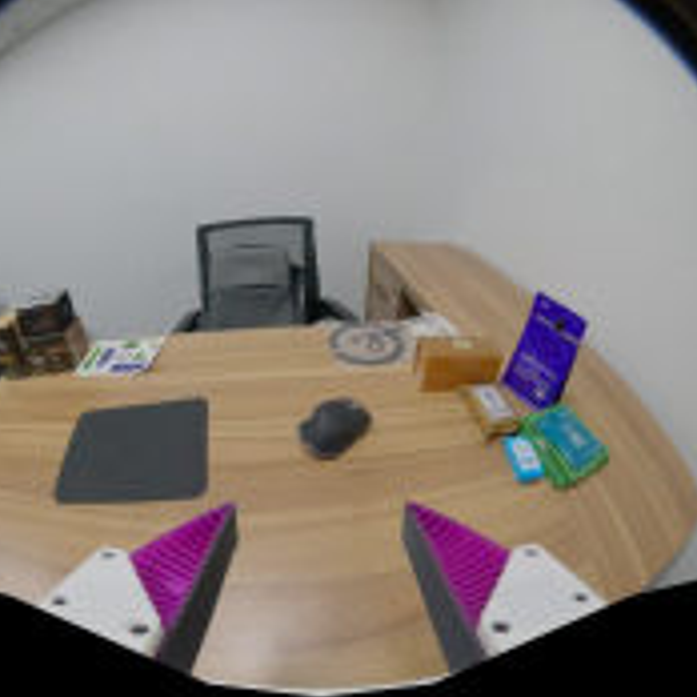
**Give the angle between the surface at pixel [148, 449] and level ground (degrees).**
1 deg

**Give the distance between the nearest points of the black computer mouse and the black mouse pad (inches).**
5 in

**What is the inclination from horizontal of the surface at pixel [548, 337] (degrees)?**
80 deg

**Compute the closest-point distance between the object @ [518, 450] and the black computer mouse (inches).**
8 in

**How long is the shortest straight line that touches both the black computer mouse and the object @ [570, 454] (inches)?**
9 in

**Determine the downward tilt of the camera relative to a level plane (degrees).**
31 deg

